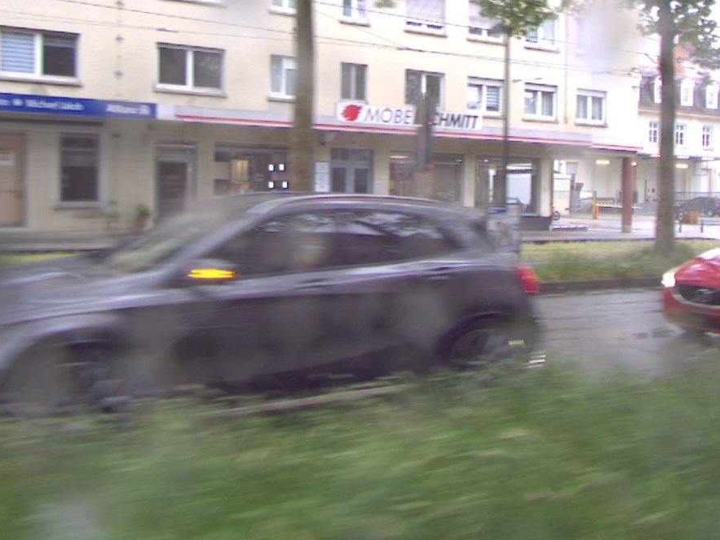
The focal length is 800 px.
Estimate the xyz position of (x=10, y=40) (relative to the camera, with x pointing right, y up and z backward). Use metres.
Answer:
(-9.86, 6.25, -22.19)

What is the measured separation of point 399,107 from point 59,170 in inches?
441

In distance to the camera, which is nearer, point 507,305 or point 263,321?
point 263,321

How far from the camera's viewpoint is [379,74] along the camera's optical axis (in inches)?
1098

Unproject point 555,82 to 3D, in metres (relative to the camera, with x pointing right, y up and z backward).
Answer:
(7.97, 7.34, -32.01)

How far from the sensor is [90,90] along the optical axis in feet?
75.9

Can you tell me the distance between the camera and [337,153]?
2747 cm

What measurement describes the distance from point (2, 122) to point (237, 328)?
19.9 meters

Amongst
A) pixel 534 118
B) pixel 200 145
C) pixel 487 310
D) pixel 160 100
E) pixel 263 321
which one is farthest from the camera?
pixel 534 118

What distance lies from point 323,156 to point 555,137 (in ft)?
32.4

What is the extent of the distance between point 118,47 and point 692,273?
63.8 feet

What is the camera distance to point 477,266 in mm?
5730

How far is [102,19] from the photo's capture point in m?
23.0

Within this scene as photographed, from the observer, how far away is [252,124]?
2568 centimetres

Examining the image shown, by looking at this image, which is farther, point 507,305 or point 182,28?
point 182,28

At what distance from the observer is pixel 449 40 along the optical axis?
2924cm

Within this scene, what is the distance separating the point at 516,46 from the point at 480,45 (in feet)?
5.76

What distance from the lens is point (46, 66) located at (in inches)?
1069

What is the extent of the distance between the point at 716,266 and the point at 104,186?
1910 centimetres

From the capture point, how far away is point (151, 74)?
78.5 feet

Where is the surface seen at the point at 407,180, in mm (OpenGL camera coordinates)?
(2011, 3685, -33917)

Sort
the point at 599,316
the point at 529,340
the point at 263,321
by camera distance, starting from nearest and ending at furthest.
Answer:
the point at 263,321
the point at 529,340
the point at 599,316

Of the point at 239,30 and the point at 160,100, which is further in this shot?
the point at 239,30
